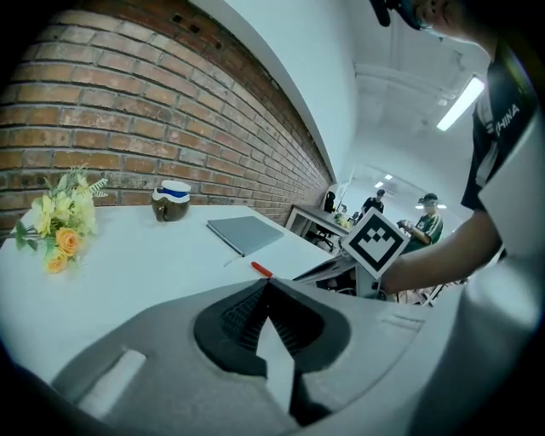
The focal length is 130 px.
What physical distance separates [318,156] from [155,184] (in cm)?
163.1

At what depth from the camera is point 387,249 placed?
11.9 centimetres

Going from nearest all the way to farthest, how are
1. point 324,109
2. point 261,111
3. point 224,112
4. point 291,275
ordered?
point 291,275
point 224,112
point 261,111
point 324,109

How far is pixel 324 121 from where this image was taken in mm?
891

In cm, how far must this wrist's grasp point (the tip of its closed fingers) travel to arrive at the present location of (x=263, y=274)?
15.2

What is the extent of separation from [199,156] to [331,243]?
3105 millimetres

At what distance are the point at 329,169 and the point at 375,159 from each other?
1.56m

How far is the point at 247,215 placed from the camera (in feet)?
1.78

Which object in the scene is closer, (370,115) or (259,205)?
(259,205)

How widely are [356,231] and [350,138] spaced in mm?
2863

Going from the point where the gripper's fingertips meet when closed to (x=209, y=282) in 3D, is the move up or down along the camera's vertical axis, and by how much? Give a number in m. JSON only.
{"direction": "down", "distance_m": 0.053}

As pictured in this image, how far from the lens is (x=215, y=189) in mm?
598

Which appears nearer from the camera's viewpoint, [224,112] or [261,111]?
[224,112]

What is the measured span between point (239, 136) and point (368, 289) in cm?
69.9

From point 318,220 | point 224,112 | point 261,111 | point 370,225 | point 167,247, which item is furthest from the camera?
point 318,220

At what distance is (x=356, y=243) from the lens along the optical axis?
140 mm

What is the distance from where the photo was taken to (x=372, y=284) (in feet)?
0.40

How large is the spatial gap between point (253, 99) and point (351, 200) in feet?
13.40

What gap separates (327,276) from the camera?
0.546 ft

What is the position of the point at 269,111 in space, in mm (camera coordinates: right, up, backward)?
(4, 593, -612)

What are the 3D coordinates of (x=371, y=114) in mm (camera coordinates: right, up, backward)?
(2214, 2184, -1899)

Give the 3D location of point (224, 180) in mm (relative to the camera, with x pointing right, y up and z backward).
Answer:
(-222, 178, -612)

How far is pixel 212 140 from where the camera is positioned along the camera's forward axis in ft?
1.54

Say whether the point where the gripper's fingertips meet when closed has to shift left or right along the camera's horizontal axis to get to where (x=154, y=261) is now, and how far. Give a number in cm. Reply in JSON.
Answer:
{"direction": "left", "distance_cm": 19.4}

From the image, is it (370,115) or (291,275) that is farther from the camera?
(370,115)

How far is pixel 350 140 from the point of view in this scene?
84.74 inches

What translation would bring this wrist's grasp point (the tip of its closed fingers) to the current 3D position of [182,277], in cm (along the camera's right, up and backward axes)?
(-14.1, -4.2, -5.7)
